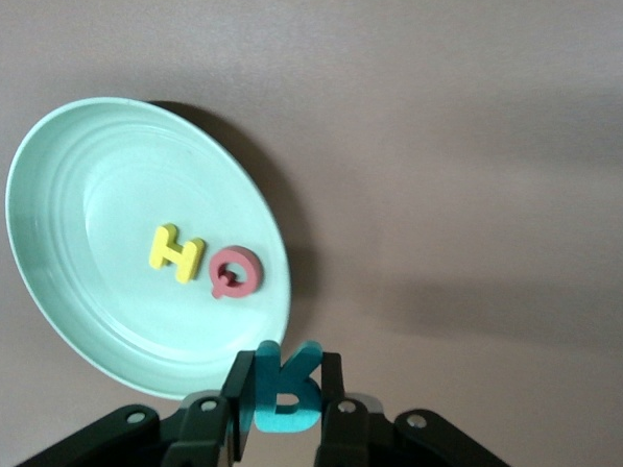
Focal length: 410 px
What is the depth value of pixel (150, 383)? 11.2 inches.
Guess how far the teal letter at (282, 389) is from the lens. 5.8 inches.
Find the distance between pixel (514, 114) and pixel (544, 397). 6.3 inches.
Quick sanity check: pixel (172, 1) more than 6.1 inches out from the camera? Yes.
Please compare pixel (514, 114) and pixel (194, 240) and say which is nearer to the camera. Pixel (514, 114).
